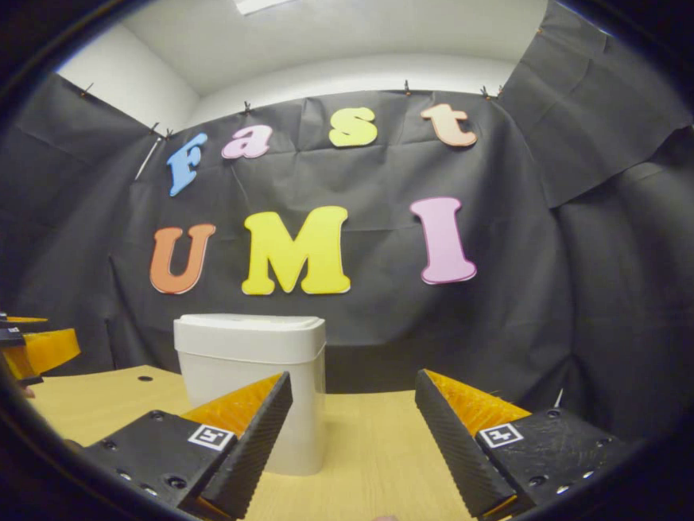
the point at x=354, y=299 depth (from camera) = 72 cm
the point at x=546, y=295 depth from viewpoint = 61 cm
straight-line distance the bin at x=250, y=354 to the point at x=523, y=216 = 85 cm
the point at x=557, y=192 distance from the point at x=546, y=295 = 39 cm
Euclidean the point at x=354, y=299–the point at x=217, y=123 = 120 cm
camera range to the bin at x=250, y=354 = 27 cm
